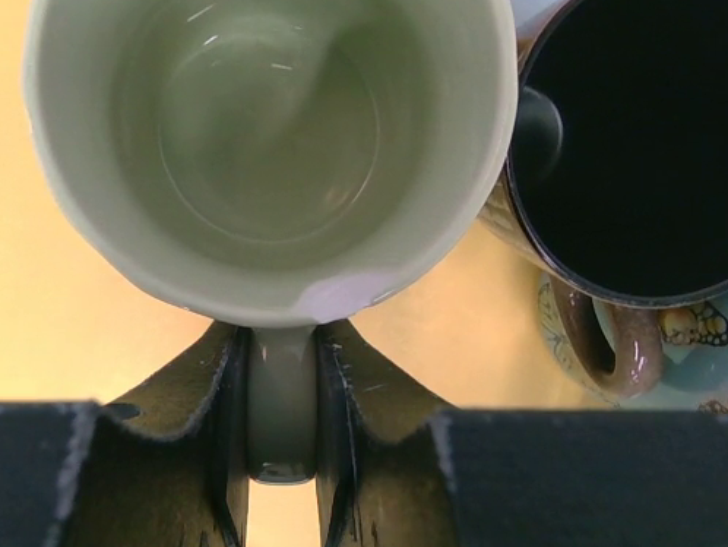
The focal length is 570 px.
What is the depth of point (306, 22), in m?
0.147
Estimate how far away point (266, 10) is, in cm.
14.4
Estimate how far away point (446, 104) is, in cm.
12.2
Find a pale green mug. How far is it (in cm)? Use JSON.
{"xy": [266, 107], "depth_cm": 15.8}
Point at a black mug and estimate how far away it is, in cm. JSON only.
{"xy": [632, 129], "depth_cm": 15.4}
